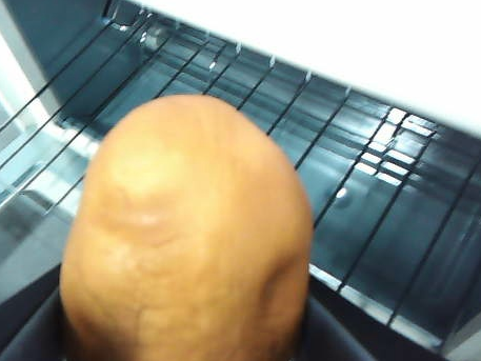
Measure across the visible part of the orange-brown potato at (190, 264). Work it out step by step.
Actual size ≈ 4.9 cm
Edges: (63, 264), (306, 264)
Size in pixels = 306 − 63 = 243 px
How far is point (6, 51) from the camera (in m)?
0.26
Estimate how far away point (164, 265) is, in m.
0.08
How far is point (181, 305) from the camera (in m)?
0.08
